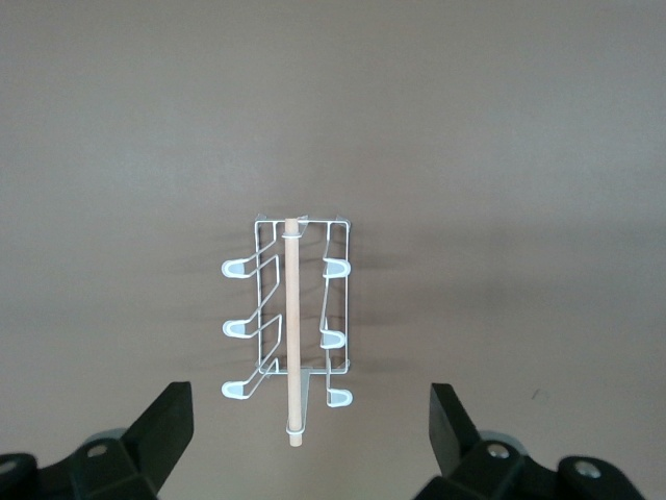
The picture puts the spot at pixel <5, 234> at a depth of 58.0 cm.
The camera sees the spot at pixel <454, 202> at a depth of 58.5 cm.
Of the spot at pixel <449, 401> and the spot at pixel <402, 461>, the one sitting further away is the spot at pixel <402, 461>.
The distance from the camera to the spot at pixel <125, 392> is 61.8 cm.
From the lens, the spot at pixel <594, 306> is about 61.0 cm away.
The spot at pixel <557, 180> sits 58.2 cm from the camera.
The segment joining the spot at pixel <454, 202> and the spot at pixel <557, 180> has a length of 15.3 cm.
